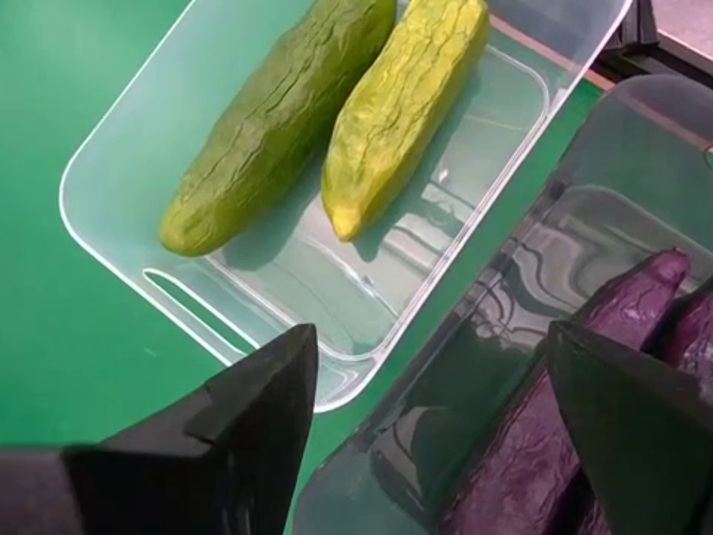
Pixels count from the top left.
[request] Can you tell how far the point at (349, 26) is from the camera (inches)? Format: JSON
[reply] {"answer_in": 8.5}
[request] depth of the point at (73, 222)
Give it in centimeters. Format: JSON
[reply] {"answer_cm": 17.9}
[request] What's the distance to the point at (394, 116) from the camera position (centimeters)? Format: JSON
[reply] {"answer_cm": 20.0}
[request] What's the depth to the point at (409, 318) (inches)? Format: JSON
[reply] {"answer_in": 9.1}
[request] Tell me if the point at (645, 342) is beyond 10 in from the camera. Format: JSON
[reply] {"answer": false}
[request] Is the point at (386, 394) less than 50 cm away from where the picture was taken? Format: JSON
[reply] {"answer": true}
